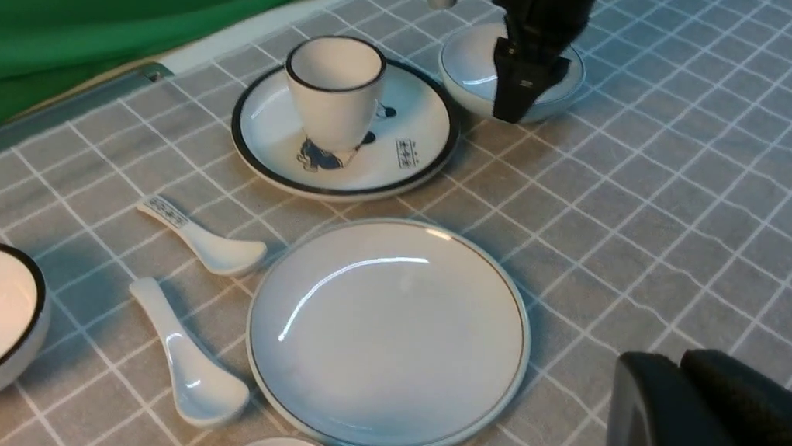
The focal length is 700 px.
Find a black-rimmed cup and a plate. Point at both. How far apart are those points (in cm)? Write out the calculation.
Black-rimmed cup: pixel (336, 64), depth: about 55.8 cm
Plate: pixel (387, 340), depth: about 46.0 cm
Difference in the image plane: about 20.8 cm
Depth difference = 55.8 - 46.0 = 9.8 cm
Distance = sqrt(difference in the image plane^2 + depth difference^2) = sqrt(20.8^2 + 9.8^2) = 23.0 cm
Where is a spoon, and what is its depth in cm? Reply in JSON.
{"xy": [208, 389], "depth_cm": 43.4}
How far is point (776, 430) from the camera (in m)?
0.092
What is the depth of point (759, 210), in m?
0.565
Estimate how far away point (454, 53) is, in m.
0.680
